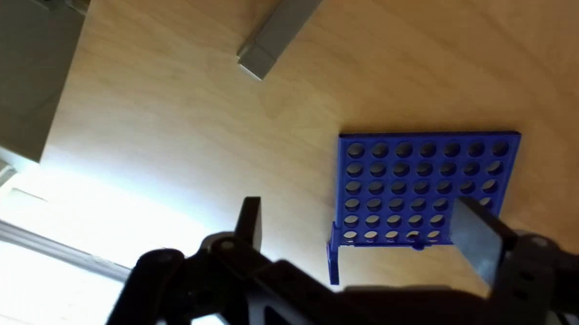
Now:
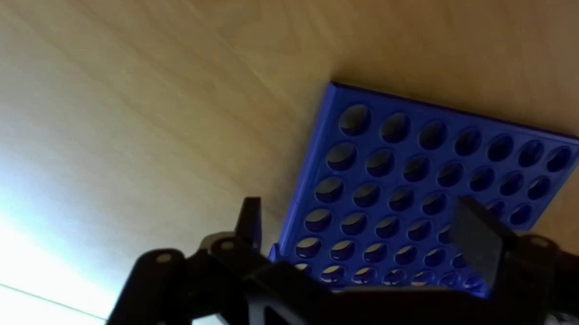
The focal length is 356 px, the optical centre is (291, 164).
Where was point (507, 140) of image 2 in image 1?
[456, 143]
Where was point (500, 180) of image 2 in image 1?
[461, 168]
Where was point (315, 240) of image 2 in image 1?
[354, 217]
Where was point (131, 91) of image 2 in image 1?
[251, 156]
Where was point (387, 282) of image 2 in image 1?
[409, 240]
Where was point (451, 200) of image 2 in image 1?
[433, 184]
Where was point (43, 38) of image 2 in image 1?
[217, 143]
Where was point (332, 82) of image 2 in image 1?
[340, 134]
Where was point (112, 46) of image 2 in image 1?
[241, 140]
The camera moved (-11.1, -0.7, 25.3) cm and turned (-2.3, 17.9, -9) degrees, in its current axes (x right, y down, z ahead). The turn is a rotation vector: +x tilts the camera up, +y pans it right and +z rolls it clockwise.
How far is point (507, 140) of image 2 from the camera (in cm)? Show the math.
Same point in image 1: (456, 143)
Lens distortion: small
With the camera's turn undone = (456, 143) rotated by (2.3, -17.9, 9) degrees = (337, 147)
Shift in x = 337 - 507 = -170 px
Pixels from centre = 337 - 291 = 46 px
Depth = (focal length × move right - pixels from centre × move ahead) / shift = (356 × (-11.1) - 46 × 25.3) / (-170) = (-3951.6 - 1163.8) / (-170) = -5115.4 / (-170) = 30.1 cm
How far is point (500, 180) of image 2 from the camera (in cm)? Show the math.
Same point in image 1: (461, 168)
Lens distortion: small
With the camera's turn undone = (461, 168) rotated by (2.3, -17.9, 9) degrees = (338, 170)
Shift in x = 338 - 500 = -162 px
Pixels from centre = 338 - 291 = 47 px
Depth = (focal length × move right - pixels from centre × move ahead) / shift = (356 × (-11.1) - 47 × 25.3) / (-162) = (-3951.6 - 1189.1) / (-162) = -5140.7 / (-162) = 31.7 cm
